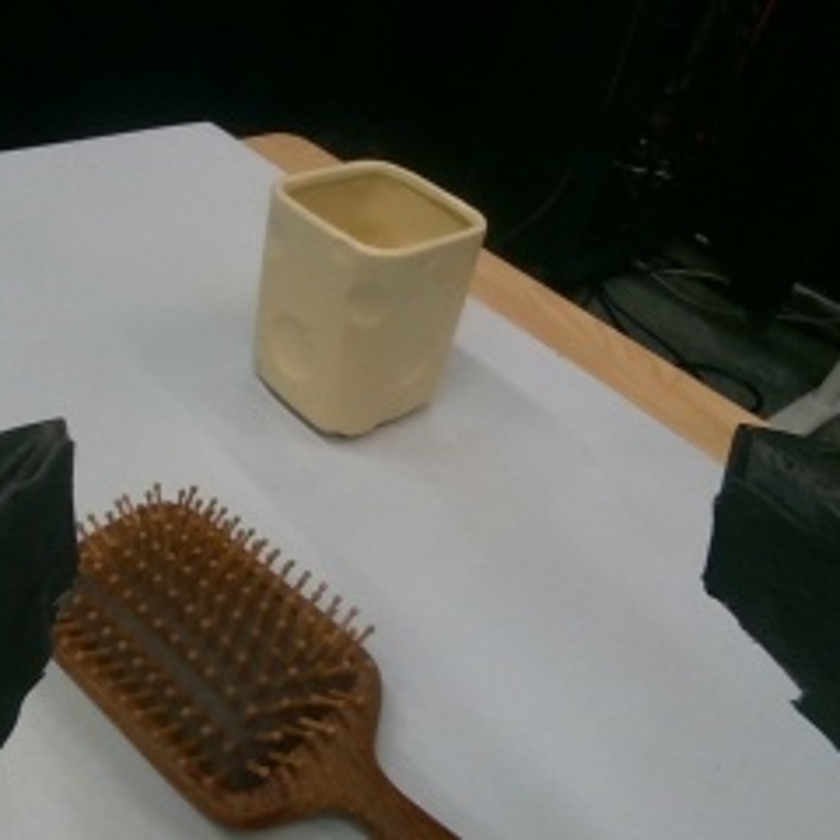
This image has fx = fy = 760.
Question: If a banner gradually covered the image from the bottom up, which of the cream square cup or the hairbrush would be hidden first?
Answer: The hairbrush.

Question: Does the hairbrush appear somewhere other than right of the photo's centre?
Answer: Yes.

